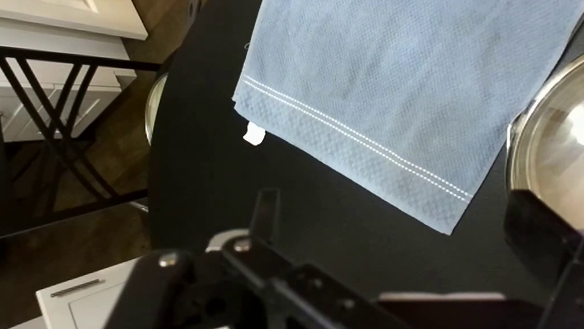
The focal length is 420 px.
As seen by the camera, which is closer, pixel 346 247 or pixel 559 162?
pixel 559 162

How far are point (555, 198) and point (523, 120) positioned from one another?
5.74 inches

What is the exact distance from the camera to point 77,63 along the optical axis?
120.9cm

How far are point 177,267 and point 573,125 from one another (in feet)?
1.621

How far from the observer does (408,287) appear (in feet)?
1.905

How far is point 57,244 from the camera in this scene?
270.8 centimetres

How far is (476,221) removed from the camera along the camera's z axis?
20.40 inches

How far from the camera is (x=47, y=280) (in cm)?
284.3

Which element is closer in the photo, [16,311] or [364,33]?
[364,33]

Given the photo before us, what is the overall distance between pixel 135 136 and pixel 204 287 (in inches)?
80.91

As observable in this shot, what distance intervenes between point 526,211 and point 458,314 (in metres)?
0.069

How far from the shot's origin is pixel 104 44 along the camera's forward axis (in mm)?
1931

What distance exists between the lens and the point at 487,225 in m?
0.512

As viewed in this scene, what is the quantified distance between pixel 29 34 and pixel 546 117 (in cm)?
184.1

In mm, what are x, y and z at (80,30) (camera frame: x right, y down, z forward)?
(-903, -573, 1854)

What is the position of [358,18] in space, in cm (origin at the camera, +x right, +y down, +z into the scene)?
(9.3, -20.2, 57.5)

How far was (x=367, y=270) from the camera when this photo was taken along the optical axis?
61.4cm

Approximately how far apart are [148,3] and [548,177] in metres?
1.909

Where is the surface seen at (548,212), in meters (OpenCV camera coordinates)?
(0.083, 0.015, 0.130)

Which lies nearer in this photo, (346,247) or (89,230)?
(346,247)

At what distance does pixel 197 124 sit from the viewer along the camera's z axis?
2.545ft

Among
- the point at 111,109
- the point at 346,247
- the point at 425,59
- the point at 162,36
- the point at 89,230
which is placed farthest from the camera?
the point at 89,230

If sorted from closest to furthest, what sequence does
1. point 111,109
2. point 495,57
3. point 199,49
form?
point 495,57
point 199,49
point 111,109
